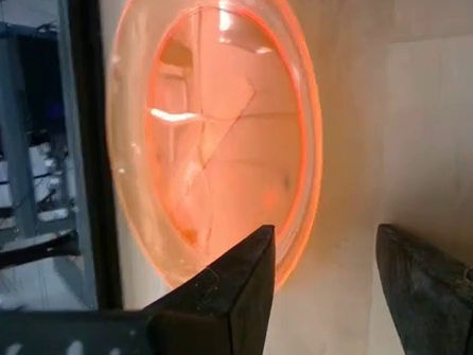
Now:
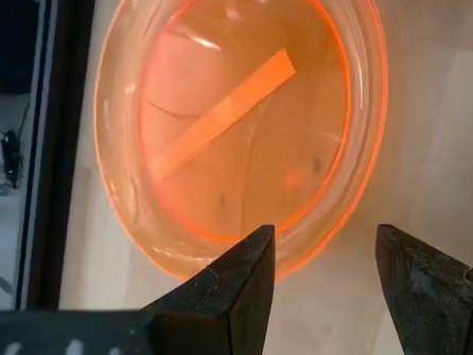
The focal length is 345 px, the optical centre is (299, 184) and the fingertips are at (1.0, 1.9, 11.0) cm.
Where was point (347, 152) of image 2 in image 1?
[308, 168]
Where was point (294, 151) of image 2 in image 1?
[265, 172]
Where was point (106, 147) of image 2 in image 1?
[125, 189]
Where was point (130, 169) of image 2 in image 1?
[146, 205]
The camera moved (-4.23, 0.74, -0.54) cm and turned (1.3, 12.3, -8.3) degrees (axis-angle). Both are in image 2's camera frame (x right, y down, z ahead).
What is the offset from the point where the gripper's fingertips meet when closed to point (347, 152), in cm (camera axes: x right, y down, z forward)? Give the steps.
Match in image 1: (308, 168)
Lens distortion: small
Without the rotation = (308, 168) rotated by (-1.3, -12.3, 8.3) degrees = (235, 172)
Parallax in x = 235 - 347 = -112 px
Pixels from centre = 235 - 299 = -64 px
Depth = (focal length × move right - pixels from centre × move ahead) / parallax = (345 × (-4.23) - (-64) × (-0.54)) / (-112) = (-1459.35 - 34.56) / (-112) = -1493.91 / (-112) = 13.3 cm
Right of the camera = (x - centre x) × depth / focal length = (347 - 299) × 13.3 / 345 = 1.9 cm
Down from the camera = (y - centre y) × depth / focal length = (152 - 184) × 13.3 / 345 = -1.2 cm
From the fingertips = (right, down, depth) - fingertips = (1.9, -1.2, 13.3) - (1.0, 1.9, 11.0) = (0.9, -3.1, 2.3) cm
Is that point where the fingertips would close? no
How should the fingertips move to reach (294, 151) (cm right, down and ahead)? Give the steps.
Match in image 1: (265, 172)
Lens distortion: small
Without the rotation = (265, 172) rotated by (-1.3, -12.3, 8.3) degrees = (189, 169)
Parallax in x = 189 - 294 = -105 px
Pixels from centre = 189 - 299 = -110 px
Depth = (focal length × move right - pixels from centre × move ahead) / parallax = (345 × (-4.23) - (-110) × (-0.54)) / (-105) = (-1459.35 - 59.4) / (-105) = -1518.75 / (-105) = 14.5 cm
Right of the camera = (x - centre x) × depth / focal length = (294 - 299) × 14.5 / 345 = -0.2 cm
Down from the camera = (y - centre y) × depth / focal length = (151 - 184) × 14.5 / 345 = -1.4 cm
From the fingertips = (right, down, depth) - fingertips = (-0.2, -1.4, 14.5) - (1.0, 1.9, 11.0) = (-1.2, -3.3, 3.5) cm
Is that point where the fingertips would close? no
